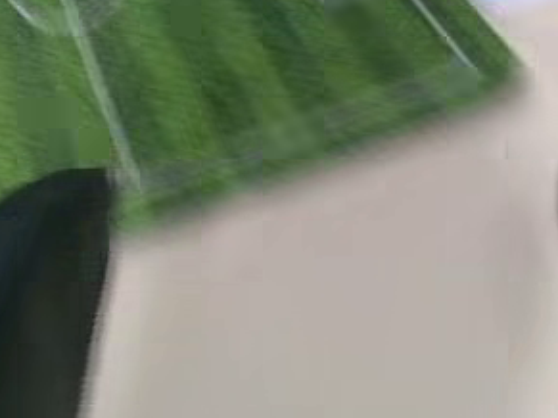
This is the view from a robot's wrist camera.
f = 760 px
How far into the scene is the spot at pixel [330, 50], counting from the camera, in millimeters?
231
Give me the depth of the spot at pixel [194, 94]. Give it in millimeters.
222
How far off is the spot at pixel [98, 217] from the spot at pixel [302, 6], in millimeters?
166
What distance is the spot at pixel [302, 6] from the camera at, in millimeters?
243
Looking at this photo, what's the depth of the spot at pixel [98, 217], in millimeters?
94
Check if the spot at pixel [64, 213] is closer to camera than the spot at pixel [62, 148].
yep
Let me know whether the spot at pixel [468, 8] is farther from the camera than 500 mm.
nope
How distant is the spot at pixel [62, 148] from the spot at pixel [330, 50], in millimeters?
85
